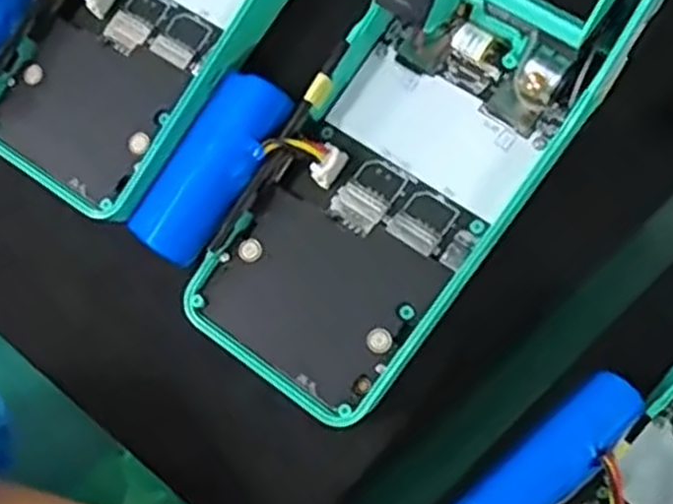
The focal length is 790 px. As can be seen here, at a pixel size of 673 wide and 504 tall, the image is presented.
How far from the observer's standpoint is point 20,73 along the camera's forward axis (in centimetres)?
28.7

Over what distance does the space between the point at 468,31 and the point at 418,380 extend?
111mm

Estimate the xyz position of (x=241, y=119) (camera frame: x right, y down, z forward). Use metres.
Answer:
(-0.032, -0.043, 0.260)

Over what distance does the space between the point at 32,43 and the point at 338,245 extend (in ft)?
0.453

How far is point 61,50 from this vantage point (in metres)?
0.288

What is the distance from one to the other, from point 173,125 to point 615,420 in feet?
0.579

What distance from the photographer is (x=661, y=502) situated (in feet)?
0.895

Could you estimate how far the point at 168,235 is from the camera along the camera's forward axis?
0.256m

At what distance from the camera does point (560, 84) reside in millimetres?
239

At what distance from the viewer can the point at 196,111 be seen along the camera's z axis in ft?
0.899

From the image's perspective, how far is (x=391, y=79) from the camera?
0.271 meters

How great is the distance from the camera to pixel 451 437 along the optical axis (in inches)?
11.54

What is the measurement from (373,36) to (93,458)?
0.635ft

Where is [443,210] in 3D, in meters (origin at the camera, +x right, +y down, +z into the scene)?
(0.034, -0.013, 0.260)

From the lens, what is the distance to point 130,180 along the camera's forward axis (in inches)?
10.57

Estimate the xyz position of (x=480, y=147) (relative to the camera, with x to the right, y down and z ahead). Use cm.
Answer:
(4.5, -3.4, 26.1)
